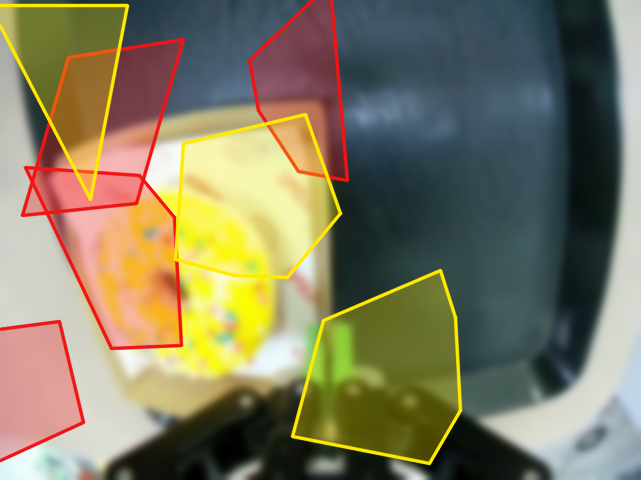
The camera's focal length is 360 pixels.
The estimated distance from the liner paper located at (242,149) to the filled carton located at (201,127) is 2 cm.
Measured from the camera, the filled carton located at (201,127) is 14 cm away.
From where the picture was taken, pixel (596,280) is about 16 cm away.
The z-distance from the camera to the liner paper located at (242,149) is 14 cm.
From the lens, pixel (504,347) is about 20 cm away.
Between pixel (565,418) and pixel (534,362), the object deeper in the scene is pixel (565,418).
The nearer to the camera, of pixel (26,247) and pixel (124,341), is pixel (124,341).
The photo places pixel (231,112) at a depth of 14 cm.
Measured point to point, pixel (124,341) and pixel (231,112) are 13 cm apart.
